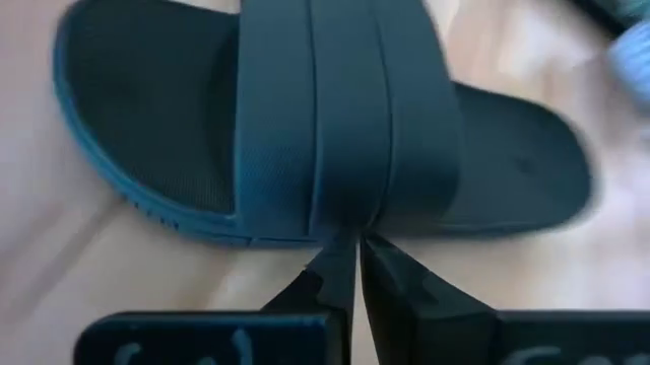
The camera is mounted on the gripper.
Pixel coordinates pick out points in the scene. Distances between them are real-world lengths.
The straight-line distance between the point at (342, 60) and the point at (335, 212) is 5.2 cm.
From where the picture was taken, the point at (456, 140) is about 11.6 cm away.
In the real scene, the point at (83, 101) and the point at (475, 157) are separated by 17.8 cm, point to point.
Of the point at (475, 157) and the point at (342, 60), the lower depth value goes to the point at (342, 60).
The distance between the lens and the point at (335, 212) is 11.1 cm.
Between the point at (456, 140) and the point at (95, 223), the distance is 12.4 cm.
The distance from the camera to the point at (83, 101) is 10.9 cm.
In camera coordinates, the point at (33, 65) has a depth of 11.6 cm.
